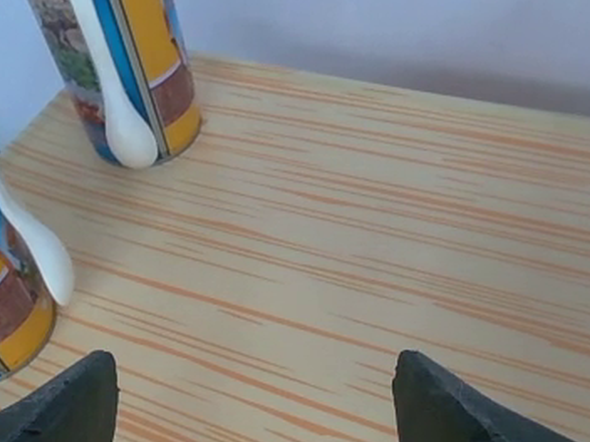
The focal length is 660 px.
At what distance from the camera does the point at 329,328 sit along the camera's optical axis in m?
0.275

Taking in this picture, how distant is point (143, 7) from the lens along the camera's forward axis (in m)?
0.301

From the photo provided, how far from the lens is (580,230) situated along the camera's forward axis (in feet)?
0.969

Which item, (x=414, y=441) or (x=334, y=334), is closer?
(x=414, y=441)

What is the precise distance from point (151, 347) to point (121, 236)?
7.1 centimetres

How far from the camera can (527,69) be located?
530 millimetres

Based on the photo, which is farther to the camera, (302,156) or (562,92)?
(562,92)

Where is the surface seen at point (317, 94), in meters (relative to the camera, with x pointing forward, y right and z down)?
(0.381, 0.012, -0.071)

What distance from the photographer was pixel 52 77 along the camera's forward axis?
0.732m

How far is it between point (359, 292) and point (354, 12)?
0.326 meters

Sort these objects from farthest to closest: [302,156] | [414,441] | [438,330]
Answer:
1. [302,156]
2. [438,330]
3. [414,441]

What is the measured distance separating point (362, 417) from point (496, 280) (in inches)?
3.38

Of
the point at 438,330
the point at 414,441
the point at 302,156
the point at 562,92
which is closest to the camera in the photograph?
the point at 414,441

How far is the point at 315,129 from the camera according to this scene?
0.362 meters

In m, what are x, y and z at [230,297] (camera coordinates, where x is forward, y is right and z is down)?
(0.292, -0.029, 0.035)

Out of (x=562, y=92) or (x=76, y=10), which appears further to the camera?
(x=562, y=92)

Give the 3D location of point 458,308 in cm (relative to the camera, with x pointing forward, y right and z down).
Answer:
(27.5, 6.8, 3.7)

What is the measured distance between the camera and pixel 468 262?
29.0 cm

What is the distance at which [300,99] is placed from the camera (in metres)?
0.380

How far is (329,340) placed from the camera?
271 mm

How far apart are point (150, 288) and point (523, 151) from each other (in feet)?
0.635

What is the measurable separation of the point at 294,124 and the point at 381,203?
0.077 m

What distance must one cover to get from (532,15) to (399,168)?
23.5 centimetres
